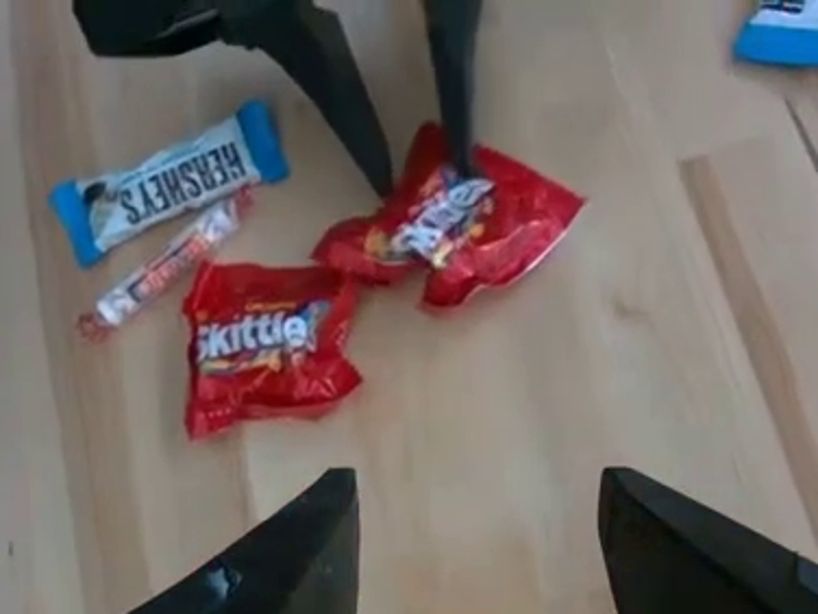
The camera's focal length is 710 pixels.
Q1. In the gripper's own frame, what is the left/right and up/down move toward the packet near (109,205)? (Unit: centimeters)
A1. 13.6cm left / 2.4cm up

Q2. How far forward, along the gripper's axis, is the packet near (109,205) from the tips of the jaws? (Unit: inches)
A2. 7.4in

